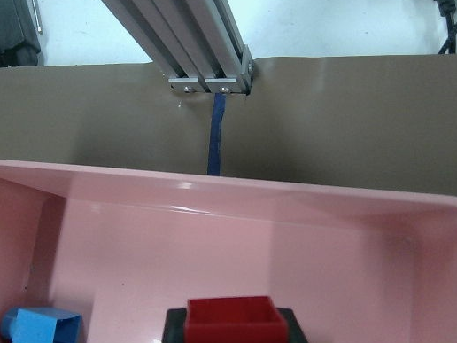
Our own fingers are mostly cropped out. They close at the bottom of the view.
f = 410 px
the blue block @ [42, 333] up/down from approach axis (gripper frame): 3 in down.
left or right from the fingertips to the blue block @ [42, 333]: Left.
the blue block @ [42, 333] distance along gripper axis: 6 in.
